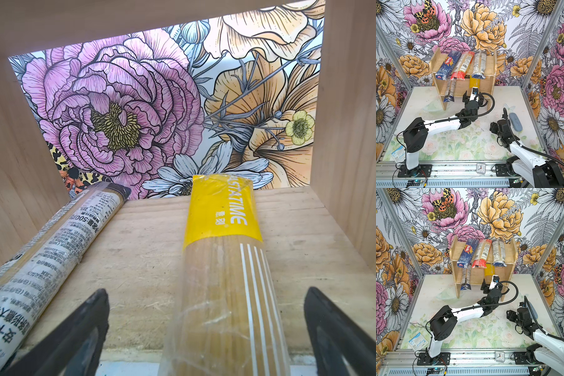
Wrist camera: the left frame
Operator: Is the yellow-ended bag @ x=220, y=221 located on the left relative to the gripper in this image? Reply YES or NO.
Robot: NO
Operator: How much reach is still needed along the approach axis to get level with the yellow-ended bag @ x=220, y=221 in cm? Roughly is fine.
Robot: 10cm
